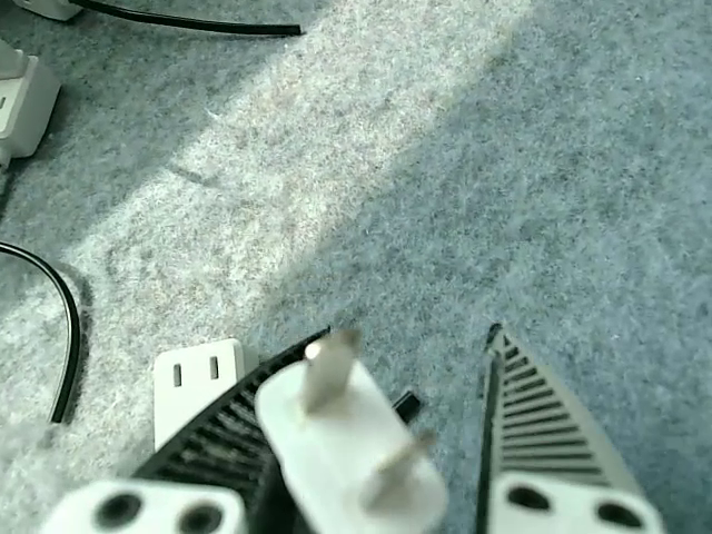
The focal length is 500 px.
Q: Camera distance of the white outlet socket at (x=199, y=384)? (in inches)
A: It's roughly 6.1 in from the lens.
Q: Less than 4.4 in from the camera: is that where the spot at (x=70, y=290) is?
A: No.
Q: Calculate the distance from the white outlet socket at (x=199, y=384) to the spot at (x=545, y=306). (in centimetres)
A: The distance is about 11.7 cm.
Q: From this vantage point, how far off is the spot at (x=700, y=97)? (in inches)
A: 7.9 in from the camera.
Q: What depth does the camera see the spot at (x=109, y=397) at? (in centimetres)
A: 17.7 cm.
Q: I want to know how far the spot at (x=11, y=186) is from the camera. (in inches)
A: It's roughly 9.0 in from the lens.
